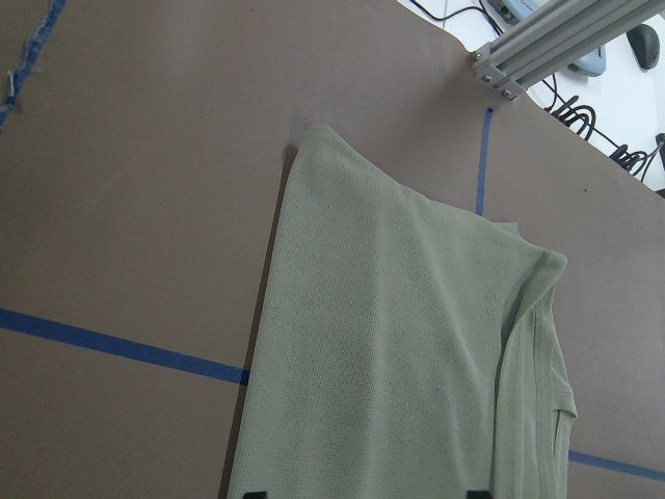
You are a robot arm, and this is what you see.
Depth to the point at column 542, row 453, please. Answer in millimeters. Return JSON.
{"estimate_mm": 455}
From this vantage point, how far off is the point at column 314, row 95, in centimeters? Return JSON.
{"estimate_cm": 41.3}
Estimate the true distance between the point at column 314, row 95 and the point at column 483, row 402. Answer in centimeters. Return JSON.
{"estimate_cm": 30.9}
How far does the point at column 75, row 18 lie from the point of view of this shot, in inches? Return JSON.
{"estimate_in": 12.5}
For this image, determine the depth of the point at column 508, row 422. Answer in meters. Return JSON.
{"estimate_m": 0.444}
